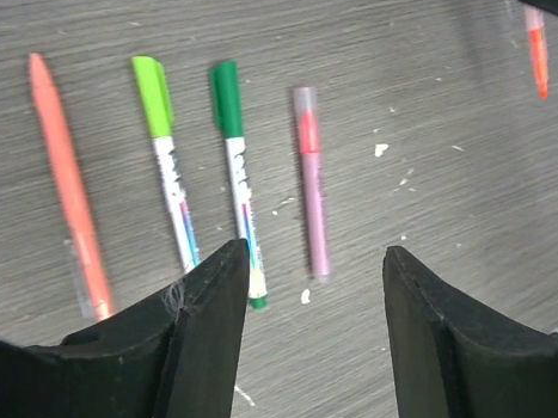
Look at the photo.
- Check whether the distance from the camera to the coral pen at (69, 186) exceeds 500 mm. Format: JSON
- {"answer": false}
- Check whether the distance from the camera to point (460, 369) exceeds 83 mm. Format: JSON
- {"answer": false}
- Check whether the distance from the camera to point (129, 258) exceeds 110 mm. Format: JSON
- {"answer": true}
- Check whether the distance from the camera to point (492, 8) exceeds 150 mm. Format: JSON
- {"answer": true}
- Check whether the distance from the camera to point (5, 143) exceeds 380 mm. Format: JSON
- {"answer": false}
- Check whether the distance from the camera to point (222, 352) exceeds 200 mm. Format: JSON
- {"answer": false}
